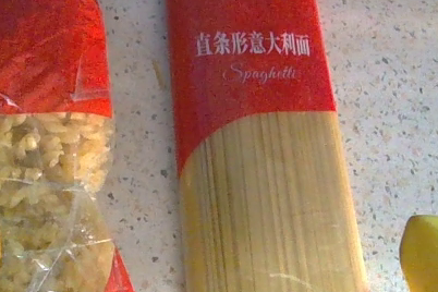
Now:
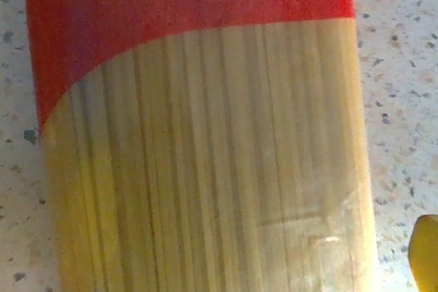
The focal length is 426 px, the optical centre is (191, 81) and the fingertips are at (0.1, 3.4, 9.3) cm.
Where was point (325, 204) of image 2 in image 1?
[331, 205]
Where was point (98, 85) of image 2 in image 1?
[219, 139]
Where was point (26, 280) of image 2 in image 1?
[159, 261]
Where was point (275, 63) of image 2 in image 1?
[302, 131]
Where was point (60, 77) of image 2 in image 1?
[197, 135]
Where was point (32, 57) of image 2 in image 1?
[178, 125]
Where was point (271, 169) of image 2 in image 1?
[304, 185]
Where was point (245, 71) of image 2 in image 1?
[289, 134]
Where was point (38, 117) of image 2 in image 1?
[178, 159]
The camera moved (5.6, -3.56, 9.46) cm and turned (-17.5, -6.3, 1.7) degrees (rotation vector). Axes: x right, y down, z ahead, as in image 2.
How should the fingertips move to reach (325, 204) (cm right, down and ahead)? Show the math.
Same point in image 1: (331, 205)
Lens distortion: small
Without the rotation = (331, 205) rotated by (17.5, 6.3, -1.7) degrees = (380, 69)
Parallax in y = 69 - 204 = -135 px
Pixels from centre = 69 - 81 = -12 px
Depth = (focal length · move down - pixels from centre · move ahead) / parallax = (426 · (-3.56) - (-12) · 9.46) / (-135) = (-1516.56 - (-113.52)) / (-135) = -1403.04 / (-135) = 10.4 cm
Right of the camera = (x - centre x) · depth / focal length = (325 - 191) · 10.4 / 426 = 3.3 cm
Down from the camera = (y - centre y) · depth / focal length = (204 - 81) · 10.4 / 426 = 3.0 cm
From the fingertips = (right, down, depth) - fingertips = (3.3, 3.0, 10.4) - (0.1, 3.4, 9.3) = (3.2, -0.4, 1.1) cm
Between the fingers? maybe
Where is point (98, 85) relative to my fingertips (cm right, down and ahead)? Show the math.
Same point in image 1: (219, 139)
Lens distortion: small
Without the rotation = (219, 139) rotated by (17.5, 6.3, -1.7) degrees = (267, 6)
Parallax in x = 267 - 98 = 169 px
Pixels from centre = 267 - 191 = 76 px
Depth = (focal length · move right - pixels from centre · move ahead) / parallax = (426 · 5.6 - 76 · 9.46) / 169 = (2385.6 - 718.96) / 169 = 1666.64 / 169 = 9.9 cm
Right of the camera = (x - centre x) · depth / focal length = (98 - 191) · 9.9 / 426 = -2.2 cm
Down from the camera = (y - centre y) · depth / focal length = (85 - 81) · 9.9 / 426 = 0.1 cm
From the fingertips = (right, down, depth) - fingertips = (-2.2, 0.1, 9.9) - (0.1, 3.4, 9.3) = (-2.3, -3.3, 0.6) cm
Between the fingers? no
